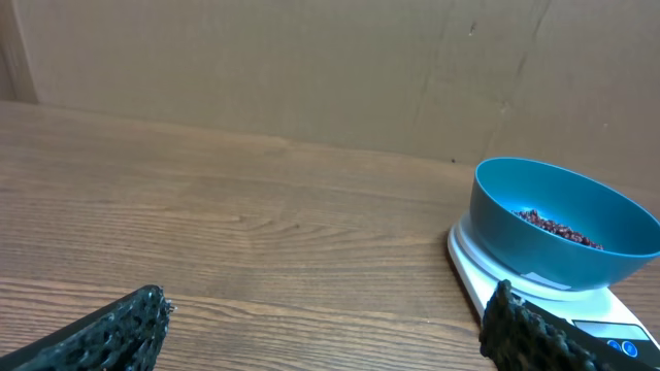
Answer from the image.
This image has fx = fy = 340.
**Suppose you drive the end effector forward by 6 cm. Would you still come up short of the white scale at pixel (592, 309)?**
Yes

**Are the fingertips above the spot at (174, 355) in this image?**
Yes.

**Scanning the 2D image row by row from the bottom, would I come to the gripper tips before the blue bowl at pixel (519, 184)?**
Yes.

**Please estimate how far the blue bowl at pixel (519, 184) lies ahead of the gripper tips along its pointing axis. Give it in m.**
Around 0.295 m forward.

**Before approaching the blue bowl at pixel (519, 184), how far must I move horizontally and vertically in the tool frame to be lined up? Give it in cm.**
In the gripper's frame, pointing the fingers straight at the blue bowl at pixel (519, 184) calls for a shift of 22.9 cm to the right and 10.5 cm down.

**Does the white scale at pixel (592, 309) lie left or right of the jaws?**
The white scale at pixel (592, 309)? right.

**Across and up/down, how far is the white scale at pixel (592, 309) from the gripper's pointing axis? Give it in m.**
Move 0.246 m to the right and 0.169 m down.

